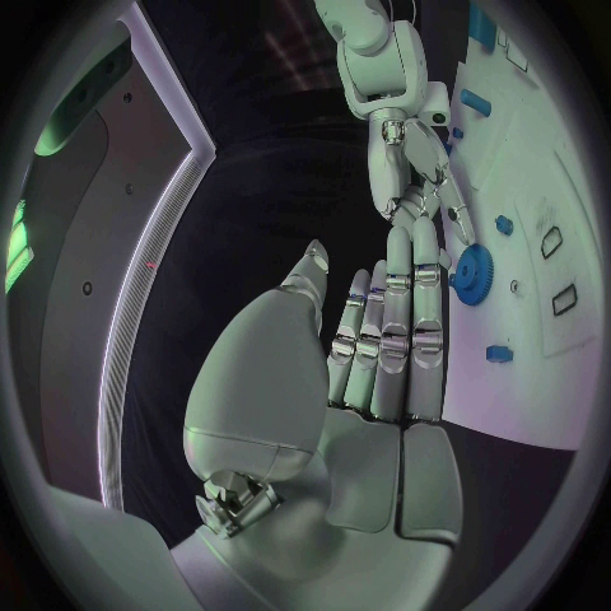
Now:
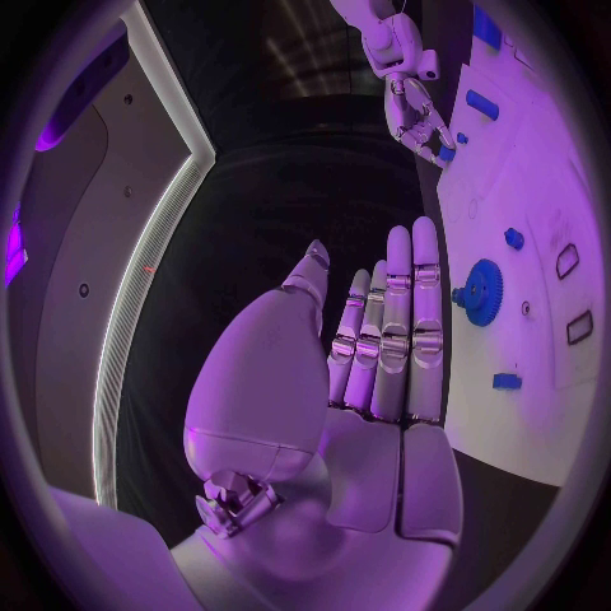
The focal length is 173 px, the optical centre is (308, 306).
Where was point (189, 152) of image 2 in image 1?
[189, 147]
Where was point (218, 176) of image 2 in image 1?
[218, 171]
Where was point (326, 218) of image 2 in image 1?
[327, 210]
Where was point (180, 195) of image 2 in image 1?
[181, 191]
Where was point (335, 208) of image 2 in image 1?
[336, 200]
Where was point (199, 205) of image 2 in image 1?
[200, 201]
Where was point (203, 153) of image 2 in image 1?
[203, 148]
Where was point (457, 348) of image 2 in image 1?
[453, 329]
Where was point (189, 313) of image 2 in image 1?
[192, 307]
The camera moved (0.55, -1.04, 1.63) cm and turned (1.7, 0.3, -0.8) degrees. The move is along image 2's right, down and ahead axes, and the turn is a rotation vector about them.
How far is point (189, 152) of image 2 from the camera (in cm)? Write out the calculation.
Same point in image 1: (189, 147)
Lens distortion: too large to triangulate
Depth by eye: about 96.0 cm
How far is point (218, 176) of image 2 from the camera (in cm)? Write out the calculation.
Same point in image 1: (218, 171)
Lens distortion: too large to triangulate
Depth by eye: about 106.4 cm
